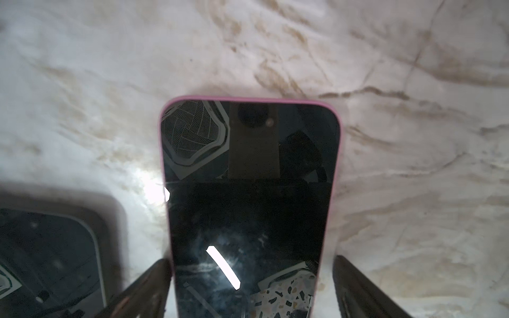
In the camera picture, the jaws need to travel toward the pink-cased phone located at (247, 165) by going up.
